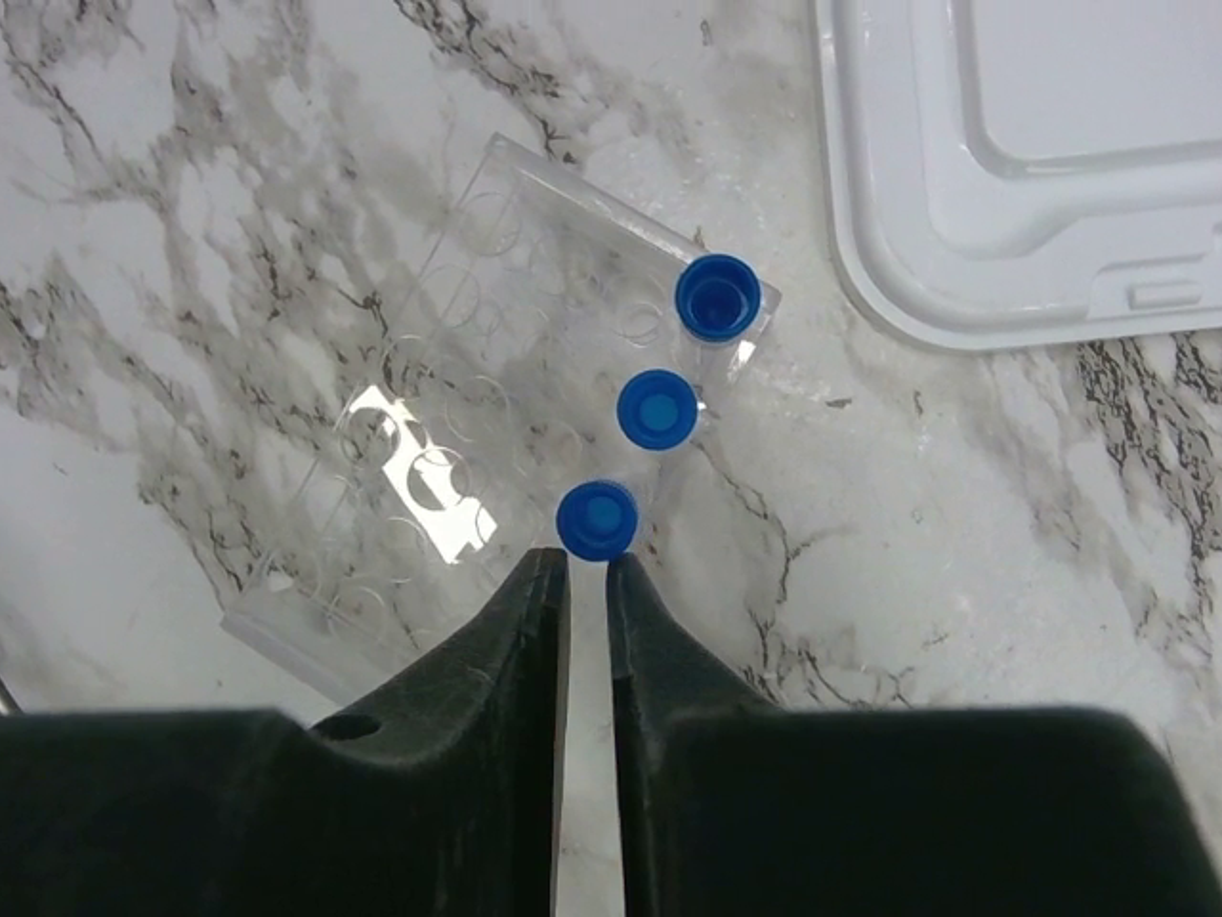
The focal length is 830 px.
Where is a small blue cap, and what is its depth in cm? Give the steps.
Position in the image: (596, 516)
Edge pixels: (556, 520), (638, 520)
Size in pixels = 638 - 556 = 82 px
True size ≈ 1.3 cm
Depth = focal length * true size / size in pixels = 830 * 1.3 / 82 = 13.2 cm
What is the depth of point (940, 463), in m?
0.209
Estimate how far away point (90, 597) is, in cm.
23.8
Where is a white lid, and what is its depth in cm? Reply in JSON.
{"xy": [1125, 167], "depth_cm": 19.1}
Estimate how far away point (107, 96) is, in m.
0.235
